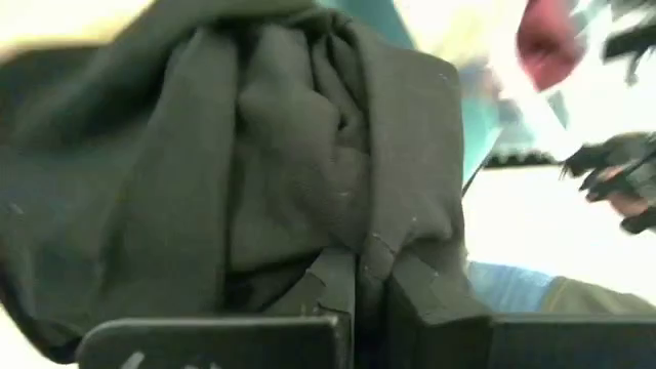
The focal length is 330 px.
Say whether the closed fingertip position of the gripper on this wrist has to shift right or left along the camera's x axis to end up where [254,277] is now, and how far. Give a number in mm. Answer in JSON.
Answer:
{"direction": "left", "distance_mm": 33}

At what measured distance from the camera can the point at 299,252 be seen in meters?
0.094

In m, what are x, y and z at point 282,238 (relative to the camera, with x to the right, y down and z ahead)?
(-0.014, 0.015, 0.095)

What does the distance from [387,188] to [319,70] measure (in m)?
0.054

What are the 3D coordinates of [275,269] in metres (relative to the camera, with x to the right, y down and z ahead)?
(-0.016, 0.024, 0.098)

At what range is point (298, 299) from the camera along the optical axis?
6.3cm

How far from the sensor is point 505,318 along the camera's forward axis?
0.036 meters

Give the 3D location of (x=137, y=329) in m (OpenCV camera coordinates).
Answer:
(-0.021, 0.015, 0.035)

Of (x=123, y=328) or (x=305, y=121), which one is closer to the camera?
(x=123, y=328)

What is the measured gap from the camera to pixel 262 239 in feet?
0.316

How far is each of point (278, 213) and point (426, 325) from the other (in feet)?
0.180

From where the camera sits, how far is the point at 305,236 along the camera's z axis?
0.308ft

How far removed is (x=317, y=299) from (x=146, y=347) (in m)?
0.032

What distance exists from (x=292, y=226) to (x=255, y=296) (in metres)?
0.024

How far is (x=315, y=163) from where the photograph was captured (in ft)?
0.306

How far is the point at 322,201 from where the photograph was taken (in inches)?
3.60

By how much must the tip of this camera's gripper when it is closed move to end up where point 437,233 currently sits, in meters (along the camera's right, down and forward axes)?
(0.021, -0.006, -0.013)

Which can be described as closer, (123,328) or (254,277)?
(123,328)

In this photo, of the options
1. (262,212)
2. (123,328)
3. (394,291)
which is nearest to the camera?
(123,328)

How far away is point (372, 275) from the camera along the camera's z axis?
0.081m

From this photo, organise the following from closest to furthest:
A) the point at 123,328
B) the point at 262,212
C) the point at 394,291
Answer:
the point at 123,328 < the point at 394,291 < the point at 262,212

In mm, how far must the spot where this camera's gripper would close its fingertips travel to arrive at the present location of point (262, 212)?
34

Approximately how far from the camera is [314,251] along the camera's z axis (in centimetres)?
9.4

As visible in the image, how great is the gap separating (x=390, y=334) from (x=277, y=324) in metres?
0.051

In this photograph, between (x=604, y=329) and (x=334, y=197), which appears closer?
(x=604, y=329)
